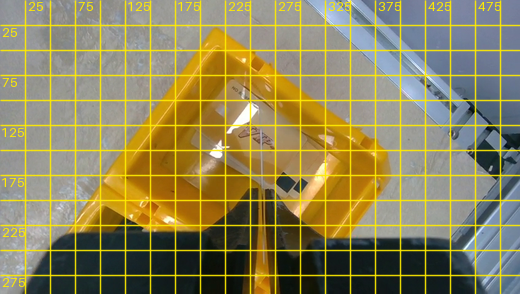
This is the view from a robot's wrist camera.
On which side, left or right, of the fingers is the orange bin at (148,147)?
Left
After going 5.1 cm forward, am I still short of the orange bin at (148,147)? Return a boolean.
False
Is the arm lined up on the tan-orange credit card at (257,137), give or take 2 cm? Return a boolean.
False
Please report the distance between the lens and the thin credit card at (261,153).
Roughly 23.6 cm
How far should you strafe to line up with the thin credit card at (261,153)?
0.1 cm left
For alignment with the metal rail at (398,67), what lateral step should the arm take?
13.9 cm right
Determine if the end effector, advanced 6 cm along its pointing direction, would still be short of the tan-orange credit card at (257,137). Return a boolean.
True
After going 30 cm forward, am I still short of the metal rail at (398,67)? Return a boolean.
False
